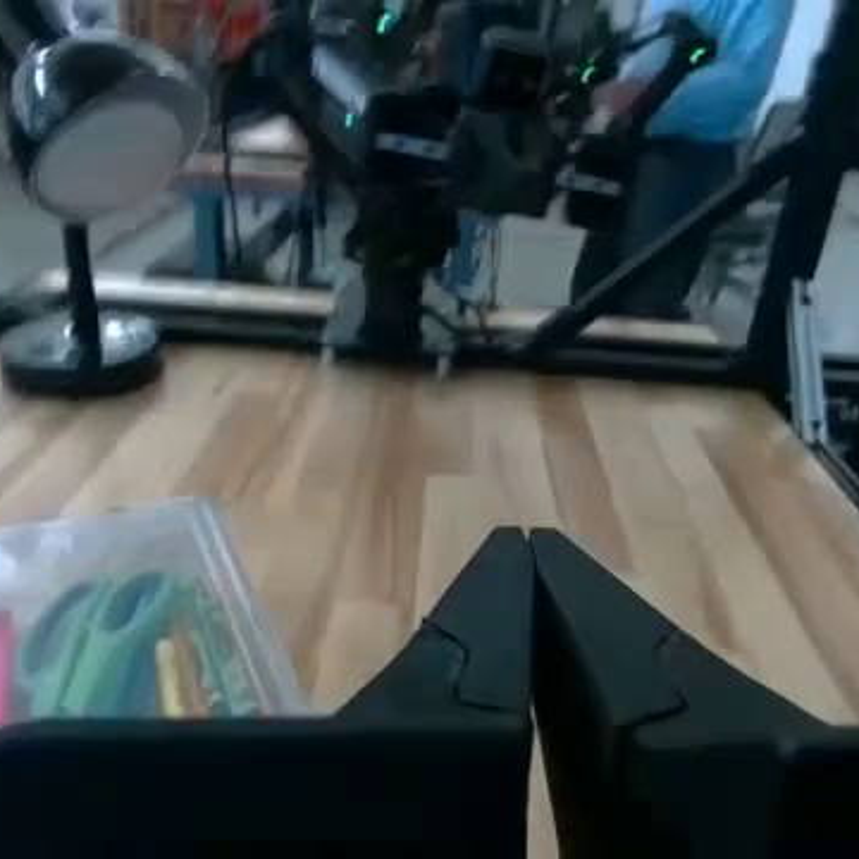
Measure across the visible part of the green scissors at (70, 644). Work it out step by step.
Real size ≈ 6.4 cm
Opposite edges: (21, 646), (154, 642)
Apparent size = sqrt((154 - 21)^2 + (646 - 642)^2) = 133 px
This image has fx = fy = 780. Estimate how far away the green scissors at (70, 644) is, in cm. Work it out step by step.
Depth = focal length * real size / apparent size = 780 * 6.4 / 133 = 37.5 cm
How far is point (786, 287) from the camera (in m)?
0.702
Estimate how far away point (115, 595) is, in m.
0.413
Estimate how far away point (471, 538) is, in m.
0.492
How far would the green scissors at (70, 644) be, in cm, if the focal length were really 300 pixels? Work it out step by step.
Depth = focal length * real size / apparent size = 300 * 6.4 / 133 = 14.4 cm
